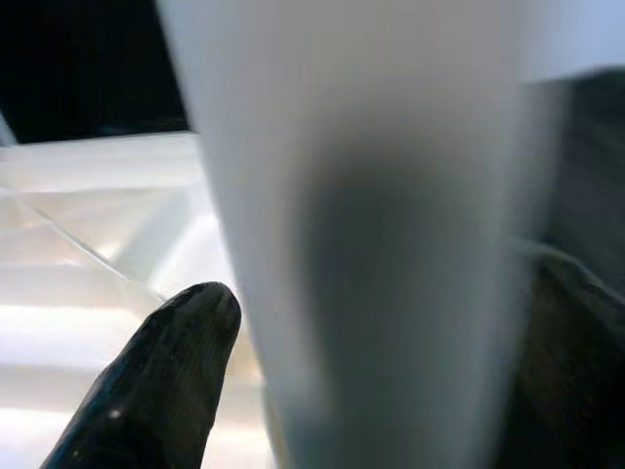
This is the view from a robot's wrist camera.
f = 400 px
Please tell me the depth of the point at <564, 412> as seen from the camera. I need it in inches. Leave out the unit.
Answer:
3.1
Based on this photo, what's the distance between the point at <527, 372> and the point at <591, 329> in inches? Leave out the unit.
Answer:
0.9
How far is the point at <145, 395> from me, looking through this camera in inches? Leave out the unit.
Answer:
2.4
How far into the scene is the point at <527, 372>, counting from the camera in inches? Leave out the unit.
Answer:
3.5
Say the depth of the point at <183, 348>. I need it in inches. Leave out the unit.
Answer:
3.0
Compute the depth of the point at <153, 318> in camera coordinates. I need it in inches. Leave out the unit.
Answer:
3.3
